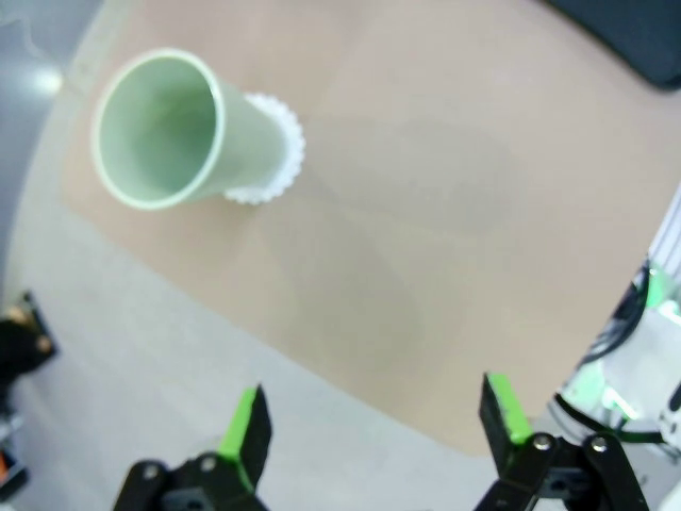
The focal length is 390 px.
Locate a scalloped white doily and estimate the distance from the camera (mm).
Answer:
[293,155], 302 mm

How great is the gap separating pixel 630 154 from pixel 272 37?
12.86 inches

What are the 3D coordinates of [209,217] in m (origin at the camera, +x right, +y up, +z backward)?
(-0.109, 0.041, -0.326)

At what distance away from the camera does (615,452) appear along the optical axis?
76 millimetres

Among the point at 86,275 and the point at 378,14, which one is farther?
the point at 86,275

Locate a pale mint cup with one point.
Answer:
[176,128]

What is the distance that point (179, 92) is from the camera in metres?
0.206

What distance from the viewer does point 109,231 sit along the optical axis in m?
0.331

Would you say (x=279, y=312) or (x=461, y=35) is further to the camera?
(x=279, y=312)

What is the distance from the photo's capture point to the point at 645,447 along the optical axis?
0.396m

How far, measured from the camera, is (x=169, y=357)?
39.7cm

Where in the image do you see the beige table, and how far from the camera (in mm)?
(447, 212), 304 mm

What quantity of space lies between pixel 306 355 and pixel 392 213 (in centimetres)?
15.0

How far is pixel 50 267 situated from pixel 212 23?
324mm

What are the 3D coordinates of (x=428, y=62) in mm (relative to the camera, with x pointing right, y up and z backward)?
(74, 157, -267)

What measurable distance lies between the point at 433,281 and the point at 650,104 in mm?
272

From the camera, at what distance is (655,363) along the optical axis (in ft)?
1.237

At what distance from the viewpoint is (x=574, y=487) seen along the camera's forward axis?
80 millimetres

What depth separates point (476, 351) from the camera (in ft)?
1.106
